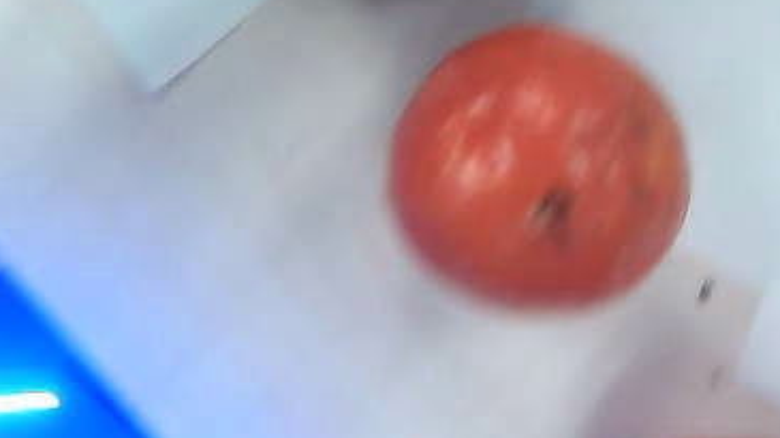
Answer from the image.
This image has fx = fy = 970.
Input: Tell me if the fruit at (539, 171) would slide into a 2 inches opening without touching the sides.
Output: No.
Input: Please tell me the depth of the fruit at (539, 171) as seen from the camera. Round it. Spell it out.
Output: Nine inches.
